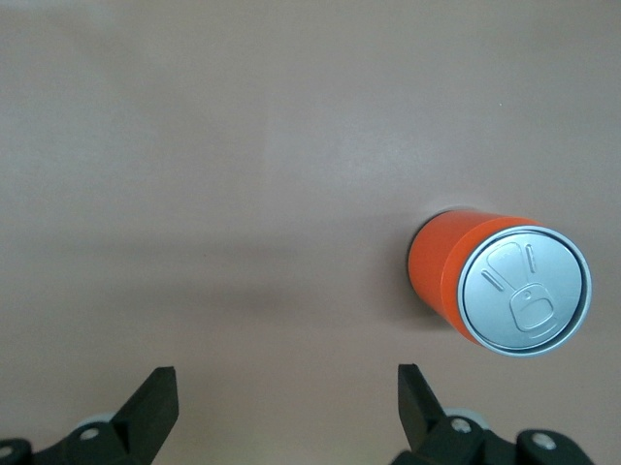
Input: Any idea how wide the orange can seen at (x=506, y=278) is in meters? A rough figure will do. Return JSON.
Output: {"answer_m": 0.16}
